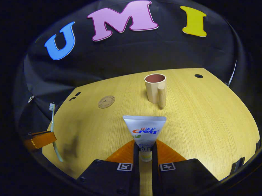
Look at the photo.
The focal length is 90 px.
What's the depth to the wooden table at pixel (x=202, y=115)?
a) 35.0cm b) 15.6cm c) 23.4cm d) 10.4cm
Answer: c) 23.4cm
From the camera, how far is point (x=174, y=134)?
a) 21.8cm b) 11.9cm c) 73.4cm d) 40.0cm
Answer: a) 21.8cm
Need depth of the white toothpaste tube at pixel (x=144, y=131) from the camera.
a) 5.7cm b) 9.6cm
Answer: b) 9.6cm
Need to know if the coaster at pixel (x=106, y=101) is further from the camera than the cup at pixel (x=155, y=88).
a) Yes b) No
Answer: a) Yes
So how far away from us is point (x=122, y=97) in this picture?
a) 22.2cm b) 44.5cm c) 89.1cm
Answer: b) 44.5cm
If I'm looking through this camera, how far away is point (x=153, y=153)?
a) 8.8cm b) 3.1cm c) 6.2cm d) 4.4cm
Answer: a) 8.8cm
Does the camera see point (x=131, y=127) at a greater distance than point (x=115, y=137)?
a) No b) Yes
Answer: a) No
